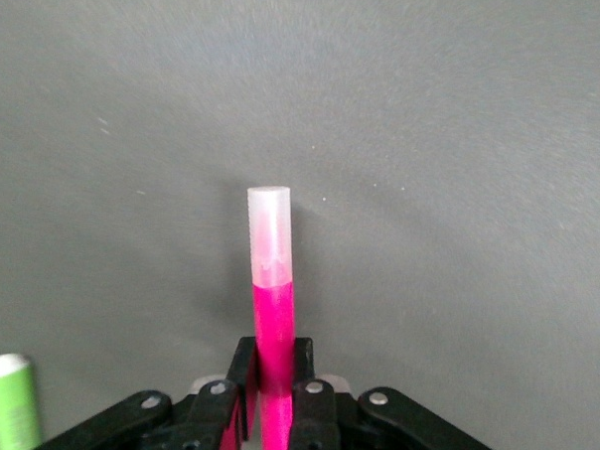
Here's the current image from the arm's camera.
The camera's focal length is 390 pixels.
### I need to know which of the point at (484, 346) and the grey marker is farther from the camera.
grey marker not found

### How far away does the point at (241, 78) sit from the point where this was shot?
about 0.155 m

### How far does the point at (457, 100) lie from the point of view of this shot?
about 0.150 m

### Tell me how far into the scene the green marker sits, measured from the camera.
about 0.181 m

